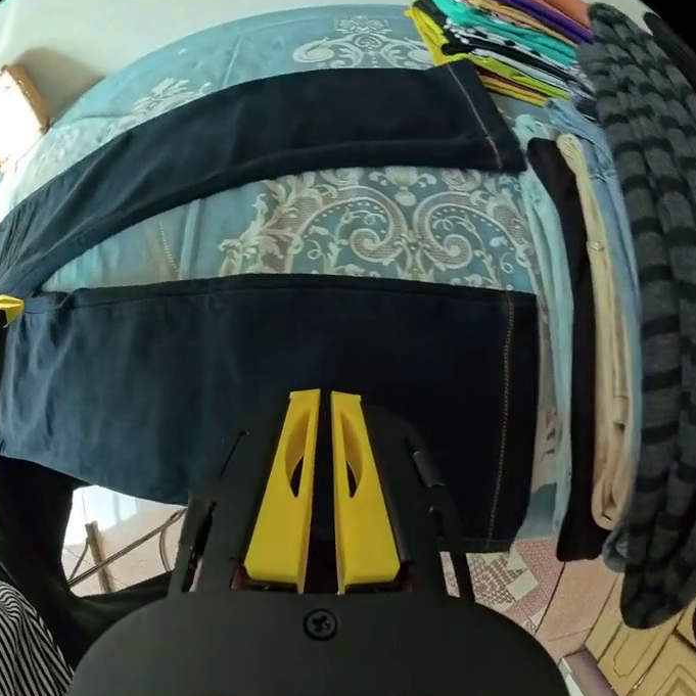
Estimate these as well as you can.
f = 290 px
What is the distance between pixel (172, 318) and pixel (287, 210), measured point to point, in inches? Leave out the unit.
6

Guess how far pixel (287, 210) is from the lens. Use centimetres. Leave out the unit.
27

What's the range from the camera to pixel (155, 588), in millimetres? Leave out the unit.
240

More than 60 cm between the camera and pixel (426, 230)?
no

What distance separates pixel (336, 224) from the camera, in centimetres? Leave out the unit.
26

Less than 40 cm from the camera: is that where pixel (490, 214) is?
yes

